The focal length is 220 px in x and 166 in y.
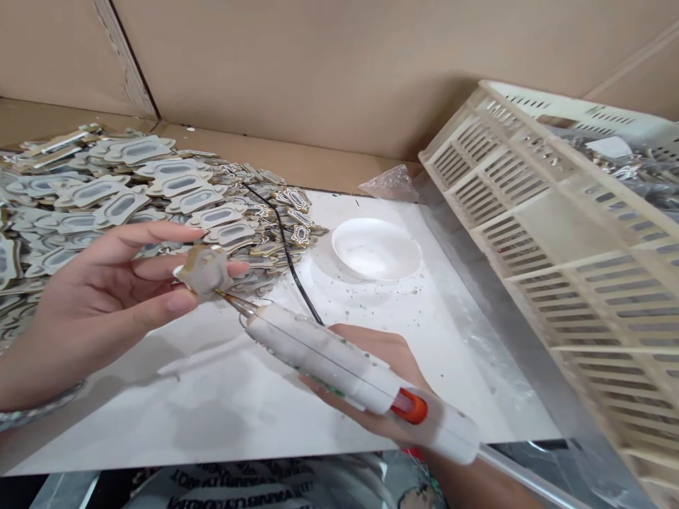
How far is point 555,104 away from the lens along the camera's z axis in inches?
15.08

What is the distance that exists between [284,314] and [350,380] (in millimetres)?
44

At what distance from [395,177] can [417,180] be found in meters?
0.057

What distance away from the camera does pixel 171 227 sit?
0.318 ft

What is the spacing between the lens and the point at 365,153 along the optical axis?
0.469 m

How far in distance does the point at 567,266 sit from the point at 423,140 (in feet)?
1.286

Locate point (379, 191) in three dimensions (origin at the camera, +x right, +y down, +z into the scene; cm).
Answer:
(6.8, -15.3, 41.8)

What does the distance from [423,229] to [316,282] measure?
0.759 feet

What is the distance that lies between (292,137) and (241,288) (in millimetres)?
396

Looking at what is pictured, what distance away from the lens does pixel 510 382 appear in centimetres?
28.5

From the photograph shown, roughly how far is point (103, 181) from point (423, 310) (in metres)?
0.382

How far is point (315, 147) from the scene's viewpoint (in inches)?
17.43

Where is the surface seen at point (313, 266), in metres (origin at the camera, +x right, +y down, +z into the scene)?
(-0.036, 0.021, 0.288)

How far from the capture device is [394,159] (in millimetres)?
510

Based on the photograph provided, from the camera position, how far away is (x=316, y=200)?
0.372m

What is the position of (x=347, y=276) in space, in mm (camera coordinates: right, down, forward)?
(8, 39, 295)

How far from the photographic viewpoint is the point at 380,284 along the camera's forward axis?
12.06 inches

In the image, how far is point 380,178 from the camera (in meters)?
0.415
